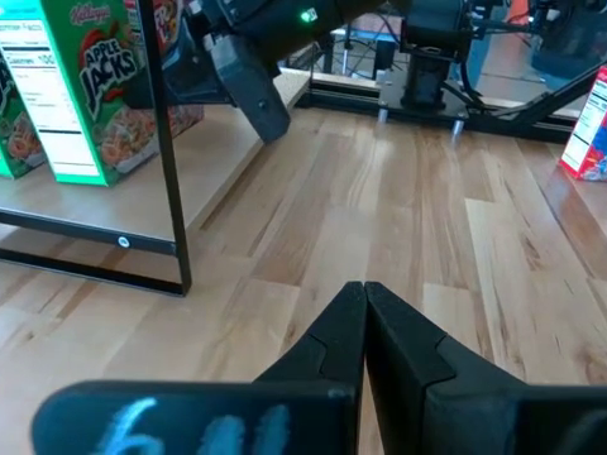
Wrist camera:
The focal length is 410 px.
Q1. Could you estimate how far the spot at 415,291 is from the camera in millimetres? Return JSON.
A1. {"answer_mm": 296}

Q2. The spot at 334,101 — depth in millimetres? Return JSON.
A2. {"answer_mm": 601}

Q3. Looking at this photo, what's the depth of the spot at 329,311 in millimetres? Return JSON.
A3. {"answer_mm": 85}

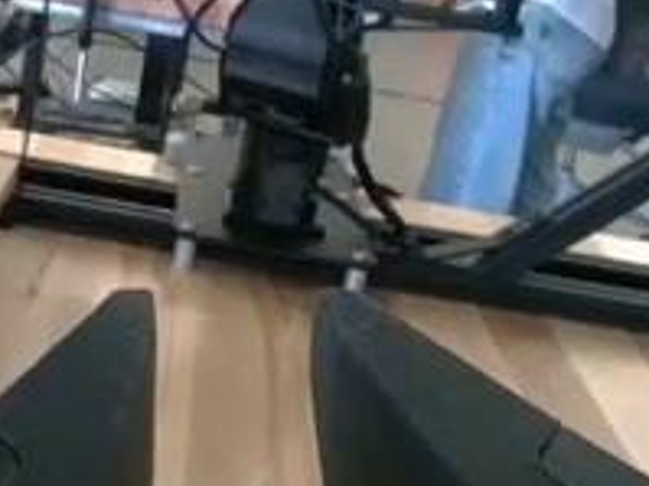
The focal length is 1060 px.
Q4. Could you estimate how far the spot at 4,141 is from the camera in millimetres? Return JSON.
A4. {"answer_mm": 737}

Q5. The spot at 337,373 — depth in millimetres? Return JSON.
A5. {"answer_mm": 94}

Q6. Looking at this photo, what's the depth of the spot at 402,334 in millimetres? Return JSON.
A6. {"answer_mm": 97}

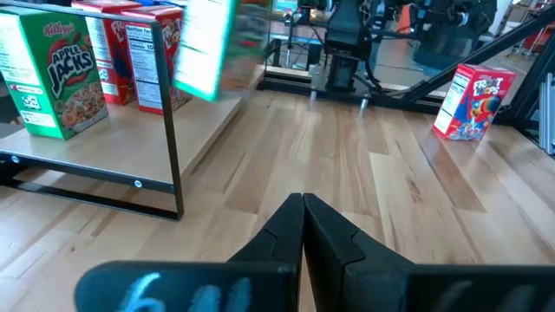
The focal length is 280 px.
Q7. Could you estimate how far the spot at 113,134 is from the camera in millimetres? Return JSON.
A7. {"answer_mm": 316}

Q8. The spot at 148,42 — depth in millimetres? Return JSON.
A8. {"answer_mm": 318}

Q9. Looking at this photo, what's the depth of the spot at 221,244 in millimetres? Return JSON.
A9. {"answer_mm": 259}

